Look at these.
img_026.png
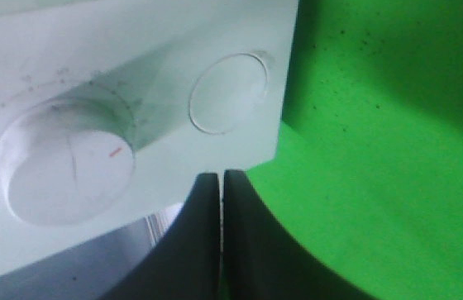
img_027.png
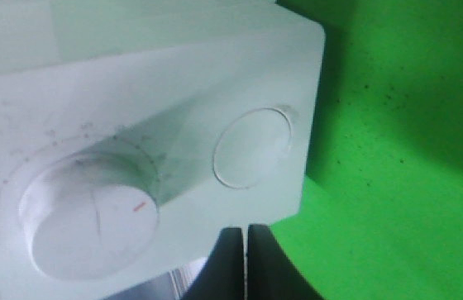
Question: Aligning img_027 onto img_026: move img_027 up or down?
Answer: up

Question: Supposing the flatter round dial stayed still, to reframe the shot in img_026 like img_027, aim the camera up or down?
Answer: up

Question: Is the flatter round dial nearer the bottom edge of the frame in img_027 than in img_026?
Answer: yes

